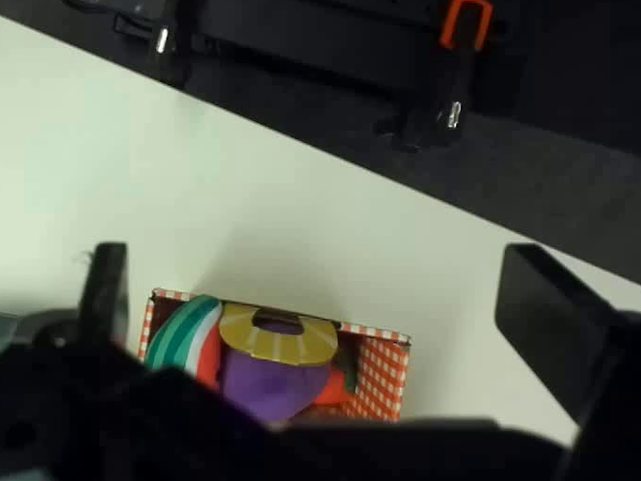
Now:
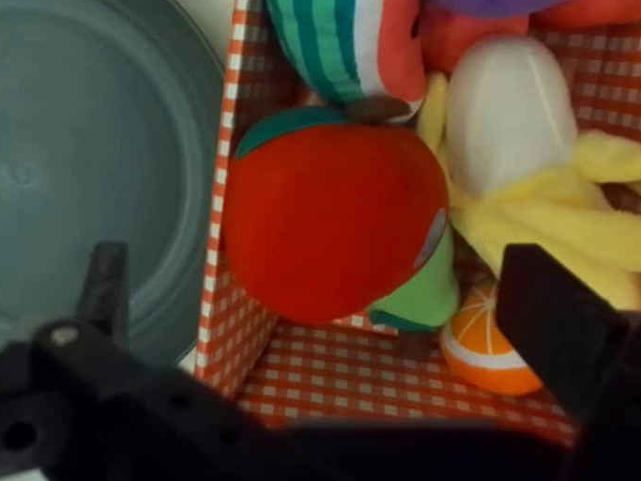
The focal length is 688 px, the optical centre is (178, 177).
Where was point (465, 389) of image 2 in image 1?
out of view
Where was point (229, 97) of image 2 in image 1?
hidden
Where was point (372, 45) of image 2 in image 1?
hidden
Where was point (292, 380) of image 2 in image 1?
out of view
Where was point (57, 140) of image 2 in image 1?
hidden
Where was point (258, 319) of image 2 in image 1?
out of view
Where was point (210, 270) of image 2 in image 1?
out of view
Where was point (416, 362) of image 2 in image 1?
out of view
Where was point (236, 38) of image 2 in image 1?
hidden
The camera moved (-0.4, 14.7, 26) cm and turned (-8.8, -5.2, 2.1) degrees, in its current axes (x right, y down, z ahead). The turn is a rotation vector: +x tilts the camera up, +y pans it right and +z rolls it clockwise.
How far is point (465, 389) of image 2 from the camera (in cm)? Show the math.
Match in image 1: out of view, so can't triangulate
Estimated depth ≈ 32.0 cm
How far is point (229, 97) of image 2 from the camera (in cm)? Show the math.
Match in image 1: hidden, so can't triangulate
Estimated depth ≈ 25.2 cm
